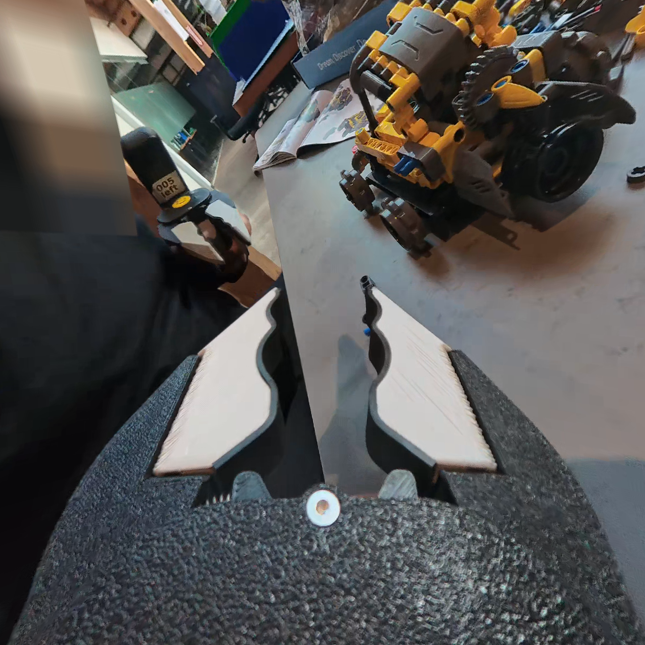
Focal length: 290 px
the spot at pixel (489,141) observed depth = 132 mm
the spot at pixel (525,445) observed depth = 66 mm
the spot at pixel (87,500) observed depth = 57 mm
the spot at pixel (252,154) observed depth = 4303 mm
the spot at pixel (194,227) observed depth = 336 mm
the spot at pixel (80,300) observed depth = 261 mm
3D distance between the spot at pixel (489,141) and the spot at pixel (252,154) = 4930 mm
